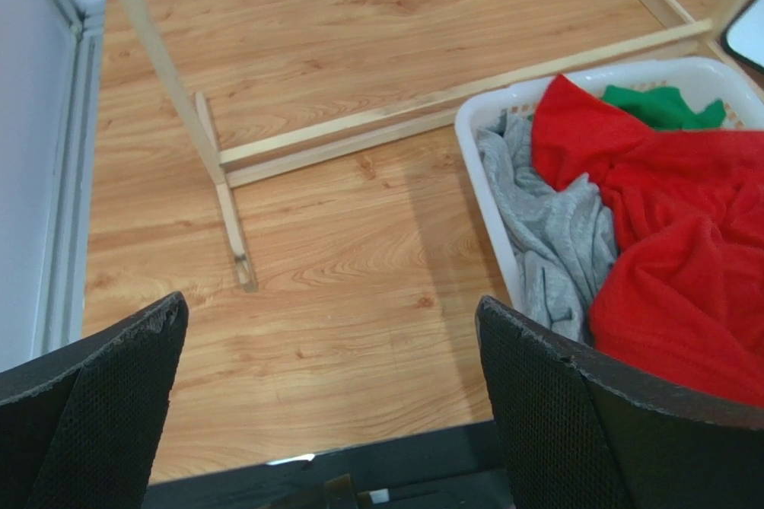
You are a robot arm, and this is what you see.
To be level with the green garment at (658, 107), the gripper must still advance 28cm.
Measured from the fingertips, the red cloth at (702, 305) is 31cm away.
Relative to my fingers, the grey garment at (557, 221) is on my right.
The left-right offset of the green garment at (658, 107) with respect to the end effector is 28cm to the right.
